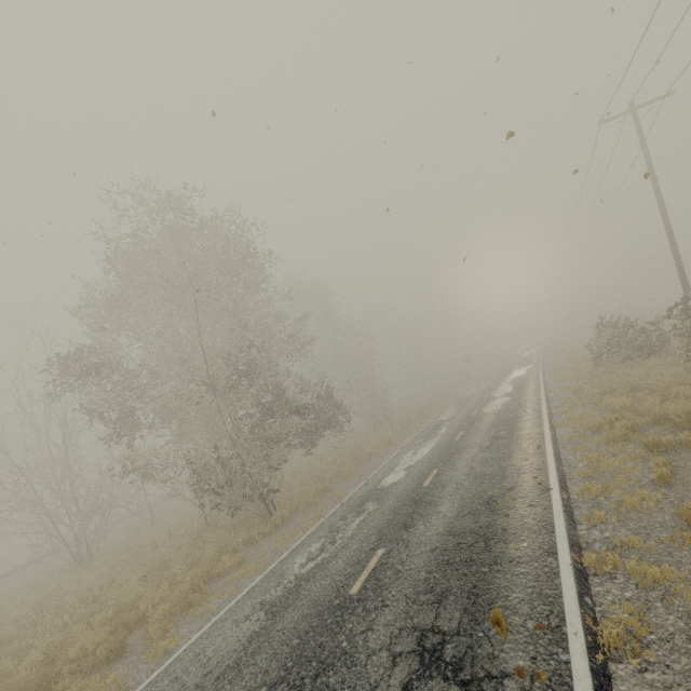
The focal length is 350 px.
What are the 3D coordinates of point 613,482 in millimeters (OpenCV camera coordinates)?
(5779, 2942, 7441)

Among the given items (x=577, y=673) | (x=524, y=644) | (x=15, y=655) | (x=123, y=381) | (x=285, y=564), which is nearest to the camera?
(x=577, y=673)

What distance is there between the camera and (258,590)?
8297mm

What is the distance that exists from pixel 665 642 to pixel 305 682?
173 inches

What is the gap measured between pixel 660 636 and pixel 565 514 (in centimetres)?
292

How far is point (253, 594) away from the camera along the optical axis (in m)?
8.18

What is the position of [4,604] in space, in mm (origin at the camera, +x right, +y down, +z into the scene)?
(-16622, 12618, 16859)

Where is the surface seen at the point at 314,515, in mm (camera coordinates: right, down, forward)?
(-1161, 6414, 13031)

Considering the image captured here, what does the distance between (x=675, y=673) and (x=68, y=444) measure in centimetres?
2650

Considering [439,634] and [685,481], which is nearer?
[439,634]

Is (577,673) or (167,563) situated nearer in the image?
(577,673)

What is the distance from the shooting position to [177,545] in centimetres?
1569

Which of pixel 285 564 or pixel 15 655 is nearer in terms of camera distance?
pixel 285 564

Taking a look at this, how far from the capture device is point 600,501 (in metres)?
6.93

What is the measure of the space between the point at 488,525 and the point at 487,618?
2.61 meters

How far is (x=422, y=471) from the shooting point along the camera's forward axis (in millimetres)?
12539

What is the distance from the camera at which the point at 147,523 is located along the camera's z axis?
25609mm

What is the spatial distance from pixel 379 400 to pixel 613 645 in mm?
26285

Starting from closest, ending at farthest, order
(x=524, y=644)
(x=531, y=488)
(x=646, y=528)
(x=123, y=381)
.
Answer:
(x=524, y=644) < (x=646, y=528) < (x=531, y=488) < (x=123, y=381)

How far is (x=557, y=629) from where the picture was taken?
4.24 meters

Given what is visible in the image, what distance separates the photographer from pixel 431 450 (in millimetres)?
15102

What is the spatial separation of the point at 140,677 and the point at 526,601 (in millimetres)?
7573

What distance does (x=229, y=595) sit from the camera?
358 inches
